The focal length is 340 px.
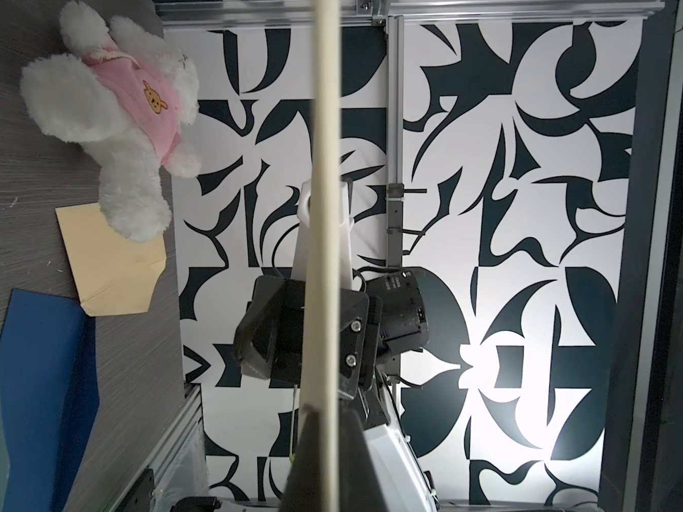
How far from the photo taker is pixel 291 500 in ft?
0.217

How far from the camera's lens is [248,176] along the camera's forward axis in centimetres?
72.1

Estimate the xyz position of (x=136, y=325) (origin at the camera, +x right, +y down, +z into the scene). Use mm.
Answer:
(-335, 104, 544)

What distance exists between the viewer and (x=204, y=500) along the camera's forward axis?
0.487 metres

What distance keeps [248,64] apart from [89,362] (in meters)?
0.578

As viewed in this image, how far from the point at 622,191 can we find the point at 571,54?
0.283 metres

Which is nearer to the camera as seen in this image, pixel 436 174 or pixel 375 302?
pixel 375 302

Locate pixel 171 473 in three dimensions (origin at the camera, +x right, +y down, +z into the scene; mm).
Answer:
(-330, 390, 662)

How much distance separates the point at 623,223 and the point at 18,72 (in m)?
1.012

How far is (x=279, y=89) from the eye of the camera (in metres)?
0.693

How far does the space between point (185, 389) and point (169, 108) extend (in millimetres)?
586

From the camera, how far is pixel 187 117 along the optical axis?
0.544 metres

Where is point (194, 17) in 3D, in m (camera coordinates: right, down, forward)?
(-0.293, -0.444, 0.642)

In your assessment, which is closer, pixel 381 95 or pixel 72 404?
pixel 72 404

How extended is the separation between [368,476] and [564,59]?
856 millimetres

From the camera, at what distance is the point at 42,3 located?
1.162 ft

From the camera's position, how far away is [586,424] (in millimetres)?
810

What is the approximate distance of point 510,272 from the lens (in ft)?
2.482

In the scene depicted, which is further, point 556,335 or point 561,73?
point 556,335

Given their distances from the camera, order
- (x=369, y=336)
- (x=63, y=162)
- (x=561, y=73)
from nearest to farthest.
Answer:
1. (x=369, y=336)
2. (x=63, y=162)
3. (x=561, y=73)

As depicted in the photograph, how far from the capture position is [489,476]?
834 mm

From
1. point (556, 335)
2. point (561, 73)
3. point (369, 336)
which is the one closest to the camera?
point (369, 336)

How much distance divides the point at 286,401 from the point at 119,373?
395mm
